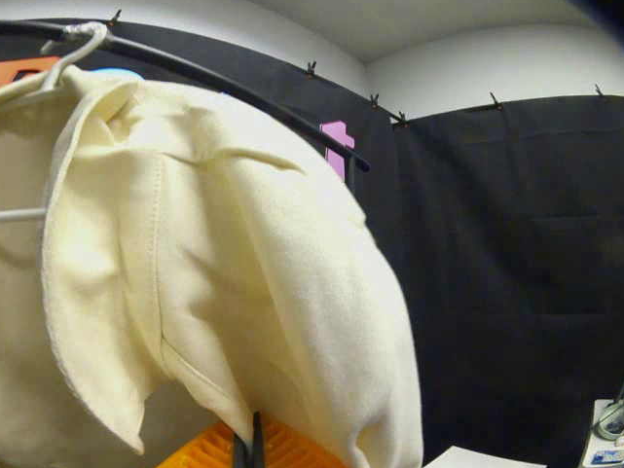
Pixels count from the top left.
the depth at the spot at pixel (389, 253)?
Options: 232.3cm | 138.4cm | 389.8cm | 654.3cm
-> 138.4cm
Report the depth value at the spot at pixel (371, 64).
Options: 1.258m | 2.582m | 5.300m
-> 2.582m
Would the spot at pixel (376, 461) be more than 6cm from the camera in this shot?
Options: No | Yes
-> Yes
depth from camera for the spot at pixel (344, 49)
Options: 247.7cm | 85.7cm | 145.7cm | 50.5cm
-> 247.7cm
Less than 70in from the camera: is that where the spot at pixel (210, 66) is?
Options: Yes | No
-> Yes
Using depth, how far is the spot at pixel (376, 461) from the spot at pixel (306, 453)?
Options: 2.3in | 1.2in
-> 1.2in
